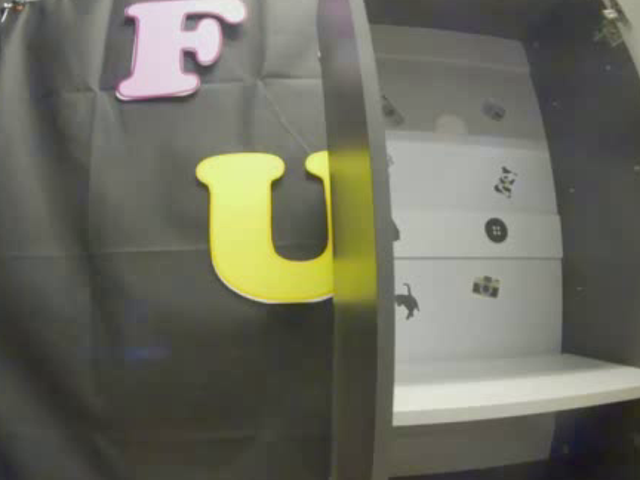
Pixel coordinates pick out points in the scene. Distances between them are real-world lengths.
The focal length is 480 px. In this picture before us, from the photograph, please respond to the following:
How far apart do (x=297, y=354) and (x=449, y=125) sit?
55.3cm

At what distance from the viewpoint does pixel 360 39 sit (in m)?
0.43

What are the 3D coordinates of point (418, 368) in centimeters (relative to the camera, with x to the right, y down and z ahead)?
(14.3, 19.9, 63.4)

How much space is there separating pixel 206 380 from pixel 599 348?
70.7cm

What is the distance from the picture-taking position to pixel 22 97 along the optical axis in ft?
3.02

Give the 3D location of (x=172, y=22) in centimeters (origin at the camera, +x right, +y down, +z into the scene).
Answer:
(-33.5, -62.5, 102.7)

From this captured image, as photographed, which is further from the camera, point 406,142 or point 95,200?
point 95,200

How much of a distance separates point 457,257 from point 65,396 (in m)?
0.81

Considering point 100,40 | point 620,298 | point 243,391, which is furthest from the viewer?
point 100,40

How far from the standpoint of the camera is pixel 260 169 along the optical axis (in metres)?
0.93

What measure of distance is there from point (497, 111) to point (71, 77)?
92.4 cm

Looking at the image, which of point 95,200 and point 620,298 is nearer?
point 620,298

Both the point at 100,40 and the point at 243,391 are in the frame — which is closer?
the point at 243,391

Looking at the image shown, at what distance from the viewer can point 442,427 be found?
2.187 ft

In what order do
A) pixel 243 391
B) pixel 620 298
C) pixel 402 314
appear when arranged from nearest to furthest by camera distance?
pixel 620 298
pixel 402 314
pixel 243 391

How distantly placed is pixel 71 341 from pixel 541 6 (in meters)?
1.11

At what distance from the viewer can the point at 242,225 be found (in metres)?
0.91

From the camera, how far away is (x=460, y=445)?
66.6cm

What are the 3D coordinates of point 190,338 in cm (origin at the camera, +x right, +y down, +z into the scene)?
(-24.7, 21.4, 86.6)

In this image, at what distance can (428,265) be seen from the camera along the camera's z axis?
738mm

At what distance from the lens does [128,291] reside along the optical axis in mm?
867

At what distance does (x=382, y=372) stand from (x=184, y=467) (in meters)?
0.69

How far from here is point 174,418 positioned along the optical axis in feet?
2.76
